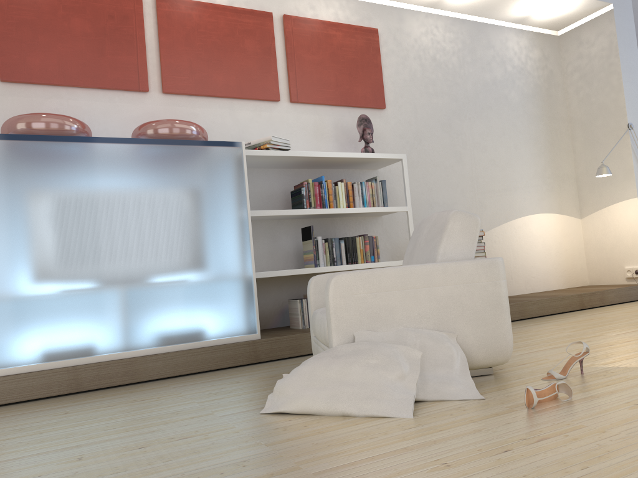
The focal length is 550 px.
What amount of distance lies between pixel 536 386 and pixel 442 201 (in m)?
3.33

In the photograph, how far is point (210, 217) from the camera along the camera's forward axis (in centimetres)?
375

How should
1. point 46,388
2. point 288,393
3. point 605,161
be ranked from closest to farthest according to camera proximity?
point 288,393
point 46,388
point 605,161

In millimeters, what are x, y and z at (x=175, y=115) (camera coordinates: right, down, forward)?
(-1145, -986, 4404)

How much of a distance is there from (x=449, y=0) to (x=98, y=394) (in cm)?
490

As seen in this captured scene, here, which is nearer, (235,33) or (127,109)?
(127,109)

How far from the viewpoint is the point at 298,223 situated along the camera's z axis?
481 centimetres

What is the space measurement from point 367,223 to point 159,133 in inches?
84.3

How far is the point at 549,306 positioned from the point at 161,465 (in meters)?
4.25

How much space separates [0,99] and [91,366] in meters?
2.01

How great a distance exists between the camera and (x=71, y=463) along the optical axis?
1.91 meters

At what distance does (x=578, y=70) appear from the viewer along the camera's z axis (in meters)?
6.46

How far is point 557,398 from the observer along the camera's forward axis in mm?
2184

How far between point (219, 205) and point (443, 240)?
1.67 meters

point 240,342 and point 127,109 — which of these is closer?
point 240,342

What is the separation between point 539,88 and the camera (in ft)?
21.1

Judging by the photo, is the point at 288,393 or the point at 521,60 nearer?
the point at 288,393

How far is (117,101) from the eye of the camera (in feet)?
13.8

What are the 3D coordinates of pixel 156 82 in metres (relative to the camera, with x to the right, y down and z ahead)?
(-1.28, -1.24, 4.36)

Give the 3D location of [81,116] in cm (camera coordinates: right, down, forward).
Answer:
(-175, -90, 408)

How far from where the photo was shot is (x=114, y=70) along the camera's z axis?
4184 millimetres

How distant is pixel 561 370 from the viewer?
2711 mm

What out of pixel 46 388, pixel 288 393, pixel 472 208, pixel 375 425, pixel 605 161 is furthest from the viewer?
pixel 605 161
